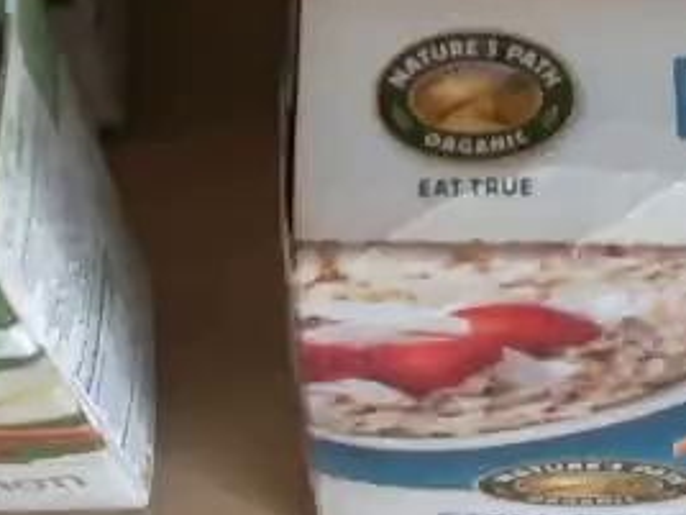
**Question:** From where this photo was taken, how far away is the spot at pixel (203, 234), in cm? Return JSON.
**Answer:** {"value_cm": 44.3}

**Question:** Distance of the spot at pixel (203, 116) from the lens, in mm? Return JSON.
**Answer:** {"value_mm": 455}

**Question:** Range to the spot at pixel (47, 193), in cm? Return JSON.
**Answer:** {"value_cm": 26.9}

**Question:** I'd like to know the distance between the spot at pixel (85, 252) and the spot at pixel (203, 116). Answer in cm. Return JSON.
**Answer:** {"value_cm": 15.9}

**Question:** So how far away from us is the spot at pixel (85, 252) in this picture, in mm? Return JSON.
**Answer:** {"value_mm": 301}

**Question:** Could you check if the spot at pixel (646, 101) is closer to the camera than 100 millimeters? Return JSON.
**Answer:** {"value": false}

